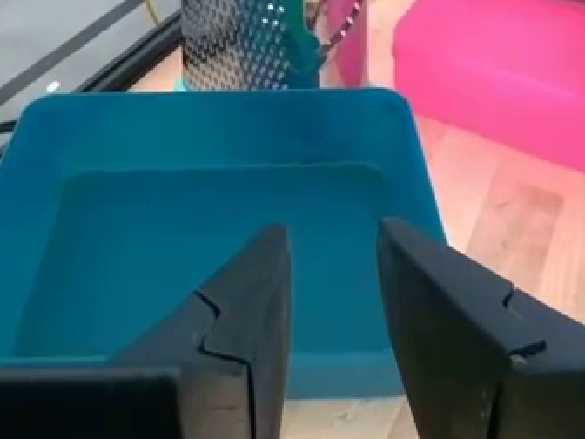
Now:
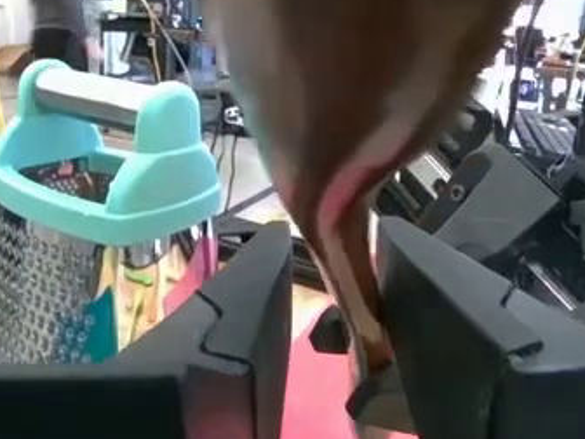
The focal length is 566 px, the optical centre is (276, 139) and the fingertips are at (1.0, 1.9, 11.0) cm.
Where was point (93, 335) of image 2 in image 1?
[276, 0]
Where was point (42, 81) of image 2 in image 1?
out of view
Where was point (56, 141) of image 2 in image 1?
out of view
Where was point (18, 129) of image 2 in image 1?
out of view
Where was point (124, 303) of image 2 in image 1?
out of view
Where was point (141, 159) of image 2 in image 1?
out of view
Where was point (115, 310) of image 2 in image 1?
out of view
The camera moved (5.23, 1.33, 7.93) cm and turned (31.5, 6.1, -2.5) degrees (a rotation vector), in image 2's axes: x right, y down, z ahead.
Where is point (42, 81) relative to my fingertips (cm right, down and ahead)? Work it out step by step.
Match in image 1: out of view, so can't triangulate
Depth ≈ 30.6 cm
Right of the camera = (x - centre x) * depth / focal length = (42 - 276) * 30.6 / 566 = -12.7 cm
Down from the camera = (y - centre y) * depth / focal length = (81 - 139) * 30.6 / 566 = -3.1 cm
Offset = (right, down, depth) - fingertips = (-12.7, -3.1, 30.6) - (1.0, 1.9, 11.0) = (-13.7, -5.0, 19.6) cm
Is that point where the fingertips would close? no
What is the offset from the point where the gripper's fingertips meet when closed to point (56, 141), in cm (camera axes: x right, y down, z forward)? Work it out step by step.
Match in image 1: out of view, so can't triangulate
Depth ≈ 32.0 cm
Right of the camera = (x - centre x) * depth / focal length = (56 - 276) * 32.0 / 566 = -12.4 cm
Down from the camera = (y - centre y) * depth / focal length = (141 - 139) * 32.0 / 566 = 0.1 cm
Offset = (right, down, depth) - fingertips = (-12.4, 0.1, 32.0) - (1.0, 1.9, 11.0) = (-13.4, -1.8, 21.0) cm
Is that point where the fingertips would close? no
